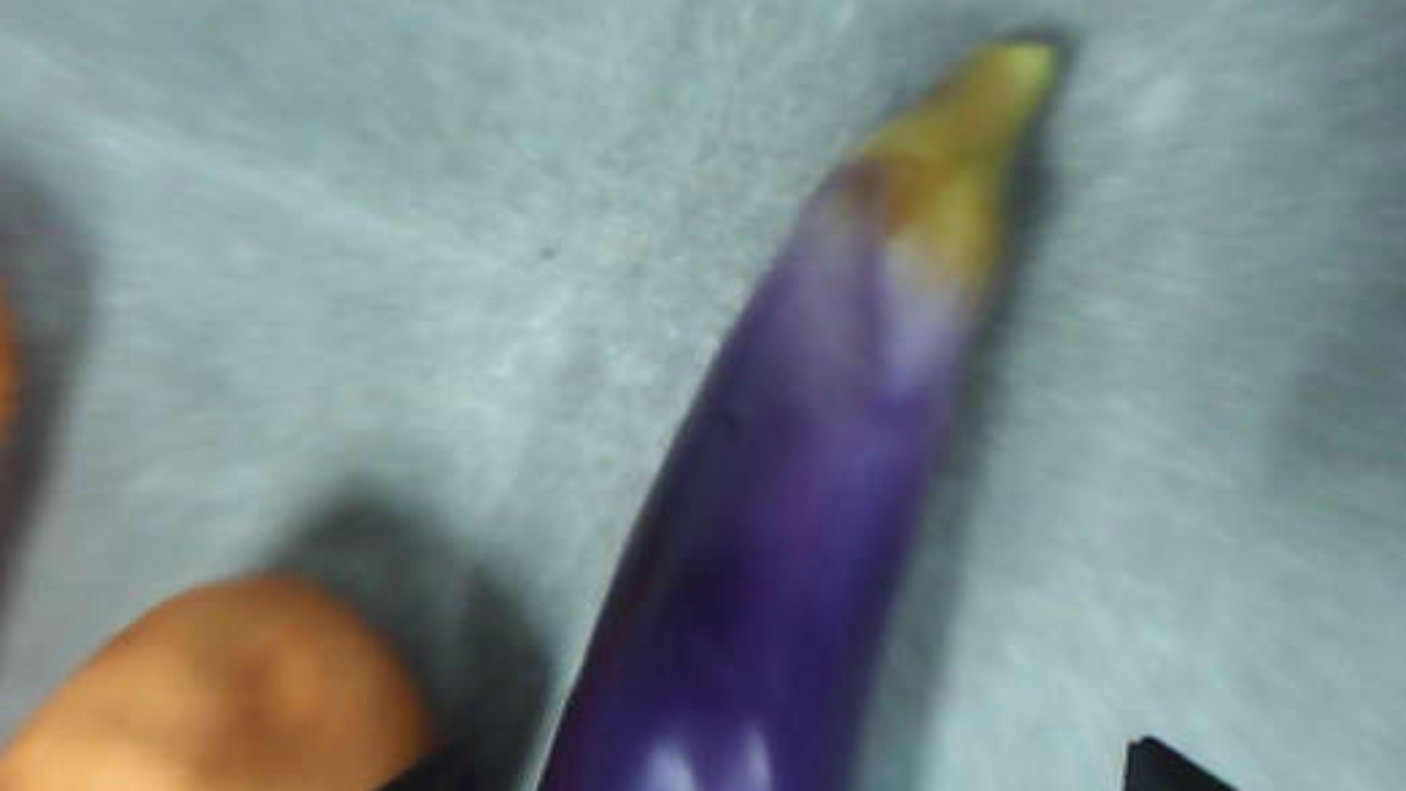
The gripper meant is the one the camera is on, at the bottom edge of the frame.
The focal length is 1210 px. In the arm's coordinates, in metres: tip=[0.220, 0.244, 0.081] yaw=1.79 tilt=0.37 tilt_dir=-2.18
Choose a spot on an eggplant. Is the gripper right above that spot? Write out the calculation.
Eggplant: pixel (765, 660)
Where the gripper would land: (859, 713)
Gap right in the image ≈ -0.011 m
Gap up in the image ≈ 0.007 m
Image right, in the arm's axes = (cos(yaw), sin(yaw)) = (cos(1.79), sin(1.79)) = (-0.217, 0.976)
Image up, in the arm's axes = (-sin(yaw), cos(yaw)) = (-0.976, -0.217)
Move = gap right * image right + gap up * image up = -0.011 * (-0.217, 0.976) + 0.007 * (-0.976, -0.217) = (-0.004, -0.012) m
New position = tip + move = (0.220, 0.244) + (-0.004, -0.012) = (0.216, 0.232) m
Distance to move = sqrt((-0.004)^2 + (-0.012)^2) = 0.013 m
Lined up (within 0.02 m)? 0.013 < 0.02, so yes
